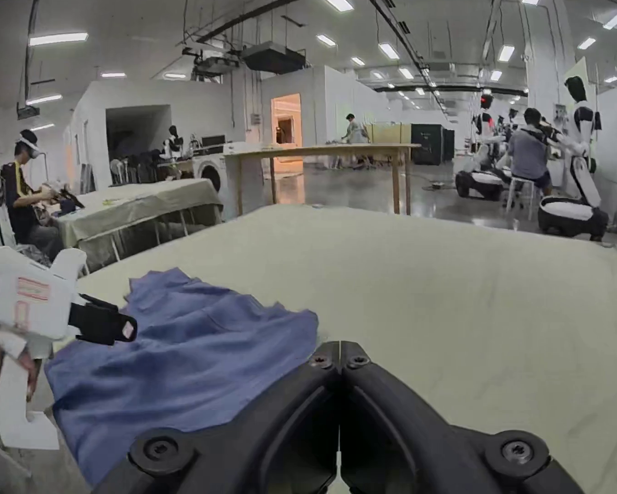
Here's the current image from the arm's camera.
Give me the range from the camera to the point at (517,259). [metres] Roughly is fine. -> approx. 0.55 m
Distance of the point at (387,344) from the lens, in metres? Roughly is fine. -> approx. 0.36 m
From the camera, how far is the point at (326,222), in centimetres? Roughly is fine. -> approx. 100 cm
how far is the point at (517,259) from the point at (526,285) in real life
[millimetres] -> approx. 153 mm
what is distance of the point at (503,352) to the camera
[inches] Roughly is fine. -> approx. 12 in
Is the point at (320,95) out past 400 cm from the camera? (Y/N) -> Y
